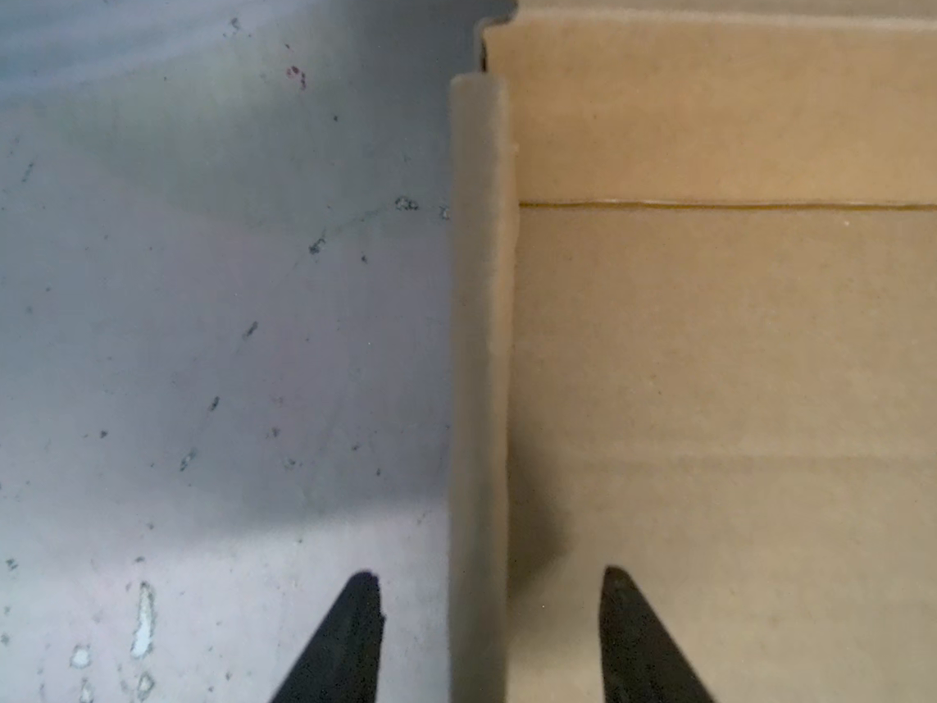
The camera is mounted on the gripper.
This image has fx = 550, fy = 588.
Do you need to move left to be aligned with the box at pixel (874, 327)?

No.

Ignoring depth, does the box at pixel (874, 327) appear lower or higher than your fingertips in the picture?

Higher.

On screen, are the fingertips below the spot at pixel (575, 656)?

No.

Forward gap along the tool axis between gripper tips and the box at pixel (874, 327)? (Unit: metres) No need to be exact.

0.05

